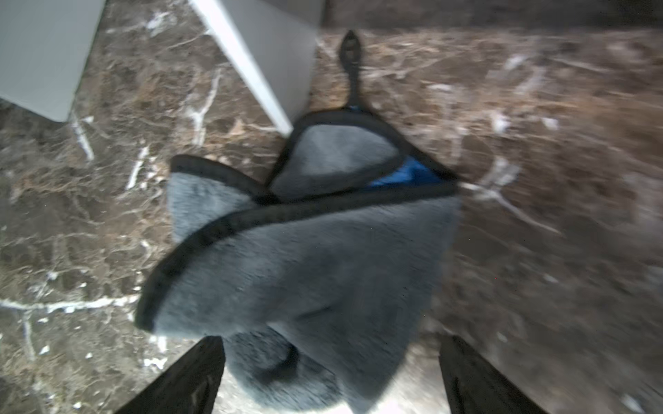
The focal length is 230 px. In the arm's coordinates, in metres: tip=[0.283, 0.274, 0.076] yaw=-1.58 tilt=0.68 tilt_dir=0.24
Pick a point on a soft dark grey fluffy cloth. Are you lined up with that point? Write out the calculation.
Soft dark grey fluffy cloth: pixel (311, 289)
Where the gripper would land if lowered straight down: (352, 320)
Error right in the image ≈ -0.021 m
Error up in the image ≈ 0.017 m
Image right, in the arm's axes = (cos(yaw), sin(yaw)) = (cos(-1.58), sin(-1.58)) = (-0.009, -1.000)
Image up, in the arm's axes = (-sin(yaw), cos(yaw)) = (1.000, -0.009)
Move = error right * image right + error up * image up = -0.021 * (-0.009, -1.000) + 0.017 * (1.000, -0.009) = (0.017, 0.021) m
New position = tip + move = (0.283, 0.274) + (0.017, 0.021) = (0.300, 0.295) m
Distance to move = sqrt(0.017^2 + 0.021^2) = 0.027 m
Lined up (within 0.02 m)? 0.027 >= 0.02, so no
